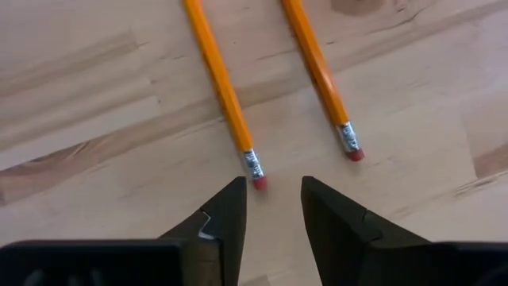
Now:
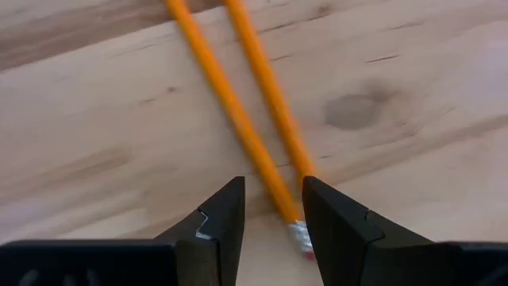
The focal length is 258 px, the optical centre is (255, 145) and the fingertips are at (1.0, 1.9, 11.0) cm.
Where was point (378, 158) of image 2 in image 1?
[380, 44]
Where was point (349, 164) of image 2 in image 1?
[354, 50]
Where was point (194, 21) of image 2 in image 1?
out of view
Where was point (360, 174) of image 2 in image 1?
[364, 60]
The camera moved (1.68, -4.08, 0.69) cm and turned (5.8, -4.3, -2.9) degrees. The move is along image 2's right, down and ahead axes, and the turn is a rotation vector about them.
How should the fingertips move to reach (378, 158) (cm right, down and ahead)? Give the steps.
In image 1: (380, 44)
Lens distortion: small
Without the rotation = (380, 44) rotated by (-5.8, 4.3, 2.9) degrees = (405, 77)
Disparity in y = 77 - 158 = -81 px
Pixels from centre = 77 - 145 = -68 px
Depth = (focal length * move down - pixels from centre * move ahead) / disparity = (258 * (-4.08) - (-68) * 0.69) / (-81) = (-1052.64 - (-46.92)) / (-81) = -1005.72 / (-81) = 12.4 cm
Right of the camera = (x - centre x) * depth / focal length = (378 - 255) * 12.4 / 258 = 5.9 cm
Down from the camera = (y - centre y) * depth / focal length = (158 - 145) * 12.4 / 258 = 0.6 cm
Offset = (right, down, depth) - fingertips = (5.9, 0.6, 12.4) - (1.0, 1.9, 11.0) = (4.9, -1.3, 1.4) cm
Between the fingers? no
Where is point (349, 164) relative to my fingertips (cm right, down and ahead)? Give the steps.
In image 1: (354, 50)
Lens distortion: small
Without the rotation = (354, 50) rotated by (-5.8, 4.3, 2.9) degrees = (378, 82)
Disparity in y = 82 - 164 = -82 px
Pixels from centre = 82 - 145 = -63 px
Depth = (focal length * move down - pixels from centre * move ahead) / disparity = (258 * (-4.08) - (-63) * 0.69) / (-82) = (-1052.64 - (-43.47)) / (-82) = -1009.17 / (-82) = 12.3 cm
Right of the camera = (x - centre x) * depth / focal length = (349 - 255) * 12.3 / 258 = 4.5 cm
Down from the camera = (y - centre y) * depth / focal length = (164 - 145) * 12.3 / 258 = 0.9 cm
Offset = (right, down, depth) - fingertips = (4.5, 0.9, 12.3) - (1.0, 1.9, 11.0) = (3.5, -1.0, 1.3) cm
Between the fingers? no
